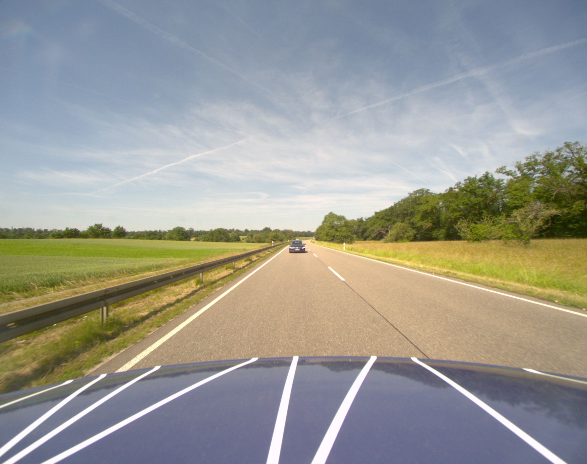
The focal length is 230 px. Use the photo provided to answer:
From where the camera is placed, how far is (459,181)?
71.7 m

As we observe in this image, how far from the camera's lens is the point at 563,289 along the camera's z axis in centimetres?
699

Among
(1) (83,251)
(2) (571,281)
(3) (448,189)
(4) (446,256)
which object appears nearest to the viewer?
(2) (571,281)

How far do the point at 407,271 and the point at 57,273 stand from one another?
76.2 ft

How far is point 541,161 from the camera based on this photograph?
165 ft

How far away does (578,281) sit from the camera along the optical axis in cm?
765

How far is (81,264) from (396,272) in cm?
3104

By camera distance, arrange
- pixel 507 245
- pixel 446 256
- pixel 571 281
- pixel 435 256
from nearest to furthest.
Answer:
pixel 571 281 → pixel 446 256 → pixel 435 256 → pixel 507 245

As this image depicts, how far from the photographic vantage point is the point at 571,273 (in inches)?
308

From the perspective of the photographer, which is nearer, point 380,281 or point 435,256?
point 380,281

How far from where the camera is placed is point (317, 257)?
19.7m

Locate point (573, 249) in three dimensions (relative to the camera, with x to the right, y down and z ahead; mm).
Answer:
(17599, 1140, 14213)

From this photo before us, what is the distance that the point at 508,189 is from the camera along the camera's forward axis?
6025 centimetres

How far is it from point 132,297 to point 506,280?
12.1m

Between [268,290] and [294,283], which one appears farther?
[294,283]

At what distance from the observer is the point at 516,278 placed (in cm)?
852

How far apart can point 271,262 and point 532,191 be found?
191 feet

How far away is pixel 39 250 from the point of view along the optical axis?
49.2 meters

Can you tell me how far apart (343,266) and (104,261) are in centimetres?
3129

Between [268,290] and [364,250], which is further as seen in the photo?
[364,250]

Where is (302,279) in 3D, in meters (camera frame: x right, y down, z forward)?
(0.36, 1.95, 9.31)

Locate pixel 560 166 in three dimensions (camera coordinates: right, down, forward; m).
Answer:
(51.15, -12.35, 44.01)

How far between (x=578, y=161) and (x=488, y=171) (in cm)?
2209
